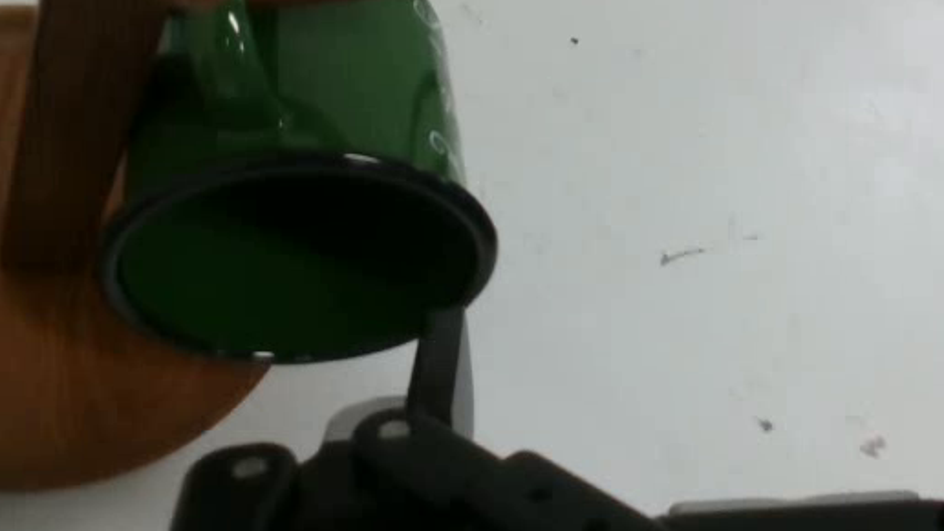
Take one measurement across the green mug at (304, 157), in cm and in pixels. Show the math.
True size ≈ 8.0 cm
Edges: (143, 103), (488, 220)
Size in pixels = √((488 - 143)² + (220 - 103)²) = 364 px
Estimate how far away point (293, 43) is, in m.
0.240
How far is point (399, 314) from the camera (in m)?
0.296
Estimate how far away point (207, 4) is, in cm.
12.5
